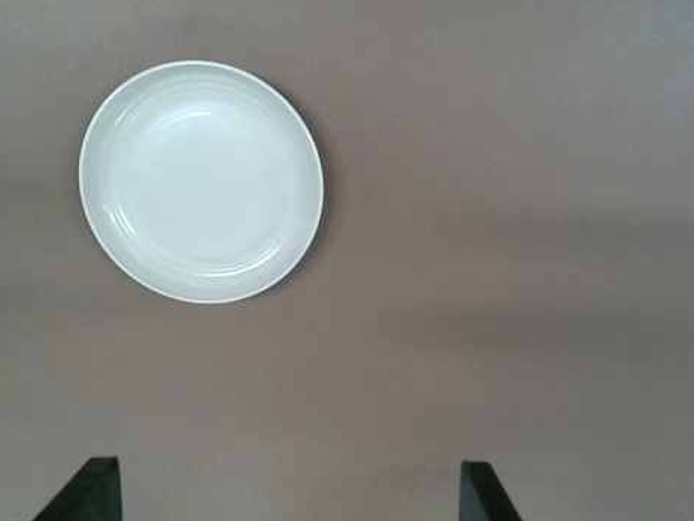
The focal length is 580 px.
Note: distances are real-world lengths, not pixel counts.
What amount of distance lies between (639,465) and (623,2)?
43.2 cm

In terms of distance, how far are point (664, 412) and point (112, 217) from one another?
0.543 m

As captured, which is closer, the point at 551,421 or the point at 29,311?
the point at 29,311

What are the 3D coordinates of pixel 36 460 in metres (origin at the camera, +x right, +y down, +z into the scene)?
(-0.317, 0.204, 0.576)

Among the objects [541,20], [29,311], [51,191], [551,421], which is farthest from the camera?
[551,421]

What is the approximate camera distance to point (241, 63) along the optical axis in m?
0.460

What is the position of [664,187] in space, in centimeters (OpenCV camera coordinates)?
(26.9, -6.2, 49.3)

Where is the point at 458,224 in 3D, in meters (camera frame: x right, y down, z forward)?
(0.096, -0.031, 0.502)

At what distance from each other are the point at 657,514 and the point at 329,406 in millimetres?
361

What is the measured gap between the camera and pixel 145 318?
527mm

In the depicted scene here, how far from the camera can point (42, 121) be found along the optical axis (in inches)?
18.61

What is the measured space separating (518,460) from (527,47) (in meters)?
0.387

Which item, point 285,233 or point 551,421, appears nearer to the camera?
point 285,233

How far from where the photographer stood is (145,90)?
0.450 m

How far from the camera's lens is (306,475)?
0.581m

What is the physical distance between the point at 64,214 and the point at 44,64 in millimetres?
124

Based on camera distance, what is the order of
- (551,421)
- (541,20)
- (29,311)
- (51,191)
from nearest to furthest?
1. (541,20)
2. (51,191)
3. (29,311)
4. (551,421)

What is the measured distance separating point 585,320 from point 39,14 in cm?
53.0

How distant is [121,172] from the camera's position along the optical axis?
47.8cm

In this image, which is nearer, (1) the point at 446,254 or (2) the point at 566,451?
(1) the point at 446,254

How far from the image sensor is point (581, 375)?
547 millimetres

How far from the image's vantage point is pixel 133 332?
53.2 cm

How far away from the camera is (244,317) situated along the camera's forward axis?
1.729 ft
